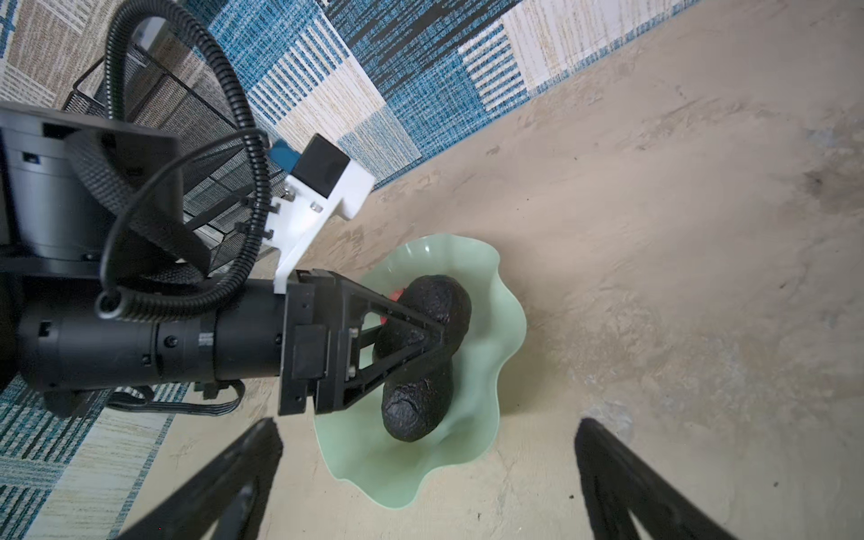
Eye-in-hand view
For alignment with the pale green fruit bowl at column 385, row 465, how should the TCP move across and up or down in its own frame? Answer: Left: 3.2 cm; down: 15.7 cm
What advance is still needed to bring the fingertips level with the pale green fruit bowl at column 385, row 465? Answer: Approx. 9.0 cm
